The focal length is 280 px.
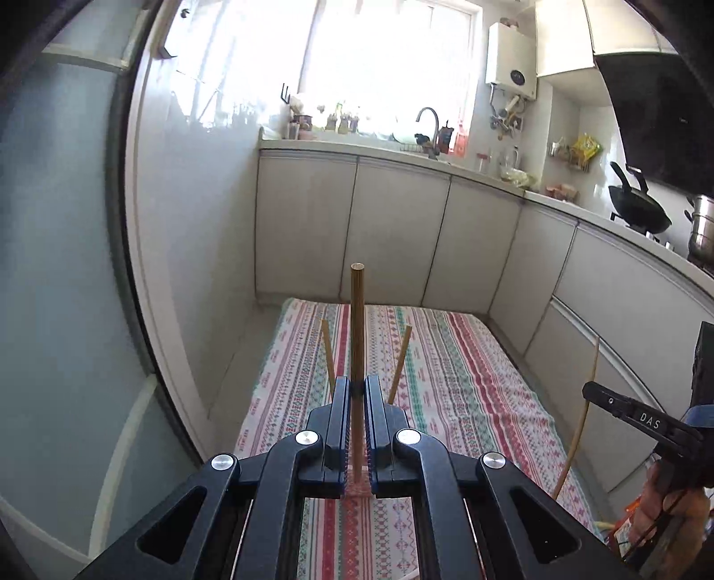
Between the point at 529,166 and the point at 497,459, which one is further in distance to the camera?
the point at 529,166

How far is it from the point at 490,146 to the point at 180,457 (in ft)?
6.696

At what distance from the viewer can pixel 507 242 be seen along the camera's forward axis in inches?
46.88

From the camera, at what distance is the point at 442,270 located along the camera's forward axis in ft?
4.110

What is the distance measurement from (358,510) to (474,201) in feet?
3.986

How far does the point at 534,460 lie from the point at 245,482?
20.94 inches

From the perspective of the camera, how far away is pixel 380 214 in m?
1.103

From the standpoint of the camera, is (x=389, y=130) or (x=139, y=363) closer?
(x=139, y=363)

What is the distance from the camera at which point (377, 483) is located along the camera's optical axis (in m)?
0.068

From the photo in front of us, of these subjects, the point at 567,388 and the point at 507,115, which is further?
the point at 507,115

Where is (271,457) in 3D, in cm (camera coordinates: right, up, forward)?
(-2.5, -4.2, 6.9)

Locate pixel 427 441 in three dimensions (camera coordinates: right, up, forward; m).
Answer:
(0.021, -0.040, 0.077)

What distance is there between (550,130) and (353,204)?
132.3cm

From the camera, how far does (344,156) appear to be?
0.968 metres

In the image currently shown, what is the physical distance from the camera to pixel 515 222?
1136 mm

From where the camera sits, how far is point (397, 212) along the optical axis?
1101mm

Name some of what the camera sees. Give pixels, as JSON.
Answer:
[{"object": "wooden chopstick", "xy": [358, 321]}]

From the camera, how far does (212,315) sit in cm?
74.3
